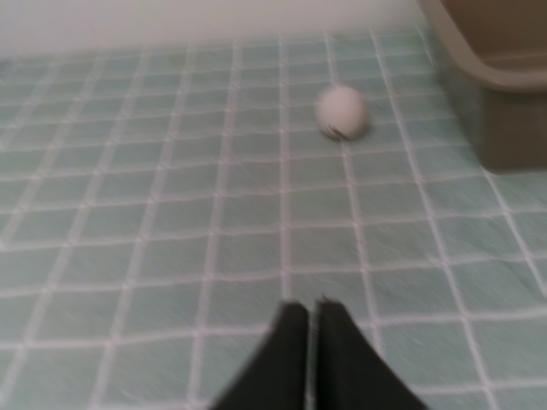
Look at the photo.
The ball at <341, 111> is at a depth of 38.4 cm.
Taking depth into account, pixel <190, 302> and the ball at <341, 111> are 18.5 cm apart.
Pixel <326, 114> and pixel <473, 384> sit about 22.1 cm from each other.
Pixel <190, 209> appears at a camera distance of 34.6 cm.
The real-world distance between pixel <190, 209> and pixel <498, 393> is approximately 21.3 cm.
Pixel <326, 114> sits 38.8 cm from the camera.
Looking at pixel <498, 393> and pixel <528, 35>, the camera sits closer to pixel <498, 393>.
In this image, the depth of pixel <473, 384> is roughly 23.7 cm.
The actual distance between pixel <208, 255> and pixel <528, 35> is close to 37.4 cm.
